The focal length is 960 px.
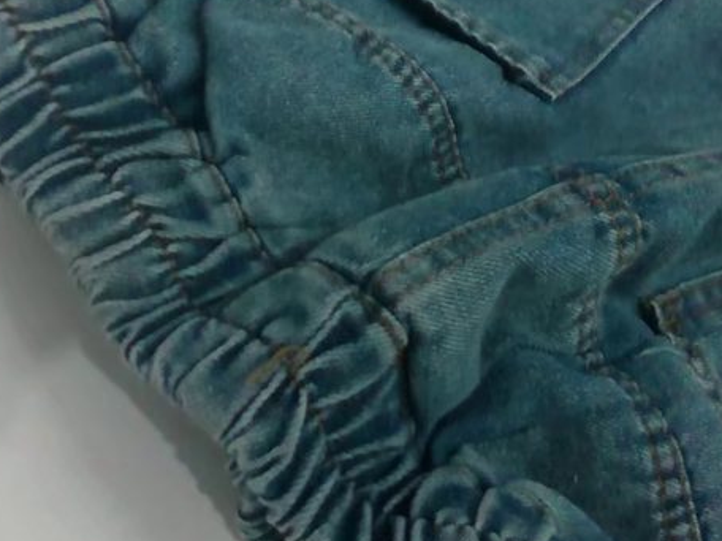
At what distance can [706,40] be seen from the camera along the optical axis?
0.379 metres

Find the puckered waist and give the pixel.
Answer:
(111, 201)

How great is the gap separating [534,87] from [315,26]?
3.16 inches

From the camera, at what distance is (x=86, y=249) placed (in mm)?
275

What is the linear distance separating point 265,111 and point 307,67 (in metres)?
0.023

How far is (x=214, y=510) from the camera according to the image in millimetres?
286

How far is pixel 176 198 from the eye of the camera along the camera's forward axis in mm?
285

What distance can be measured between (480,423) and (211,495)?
82 millimetres

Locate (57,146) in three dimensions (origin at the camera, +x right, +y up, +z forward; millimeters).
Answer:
(-90, 37, 283)

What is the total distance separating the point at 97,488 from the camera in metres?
0.274

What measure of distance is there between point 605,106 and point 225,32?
13.9 centimetres

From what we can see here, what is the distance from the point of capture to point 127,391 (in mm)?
287

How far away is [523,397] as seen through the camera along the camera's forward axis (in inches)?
11.47

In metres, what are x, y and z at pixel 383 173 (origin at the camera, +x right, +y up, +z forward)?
(0.007, 0.031, 0.307)

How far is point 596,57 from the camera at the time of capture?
35.0cm
